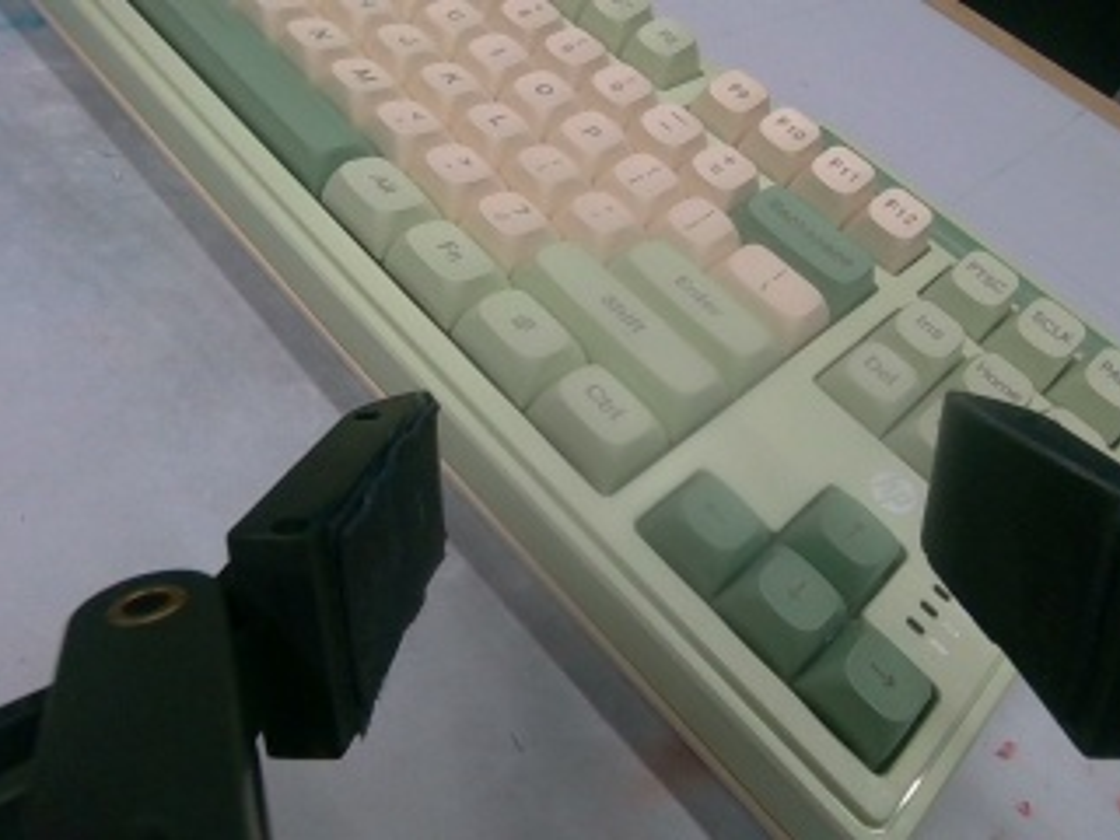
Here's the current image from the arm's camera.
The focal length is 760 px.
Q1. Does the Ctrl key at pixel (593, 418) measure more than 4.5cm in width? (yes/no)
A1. No

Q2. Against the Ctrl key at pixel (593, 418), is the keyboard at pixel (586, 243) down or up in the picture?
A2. Up

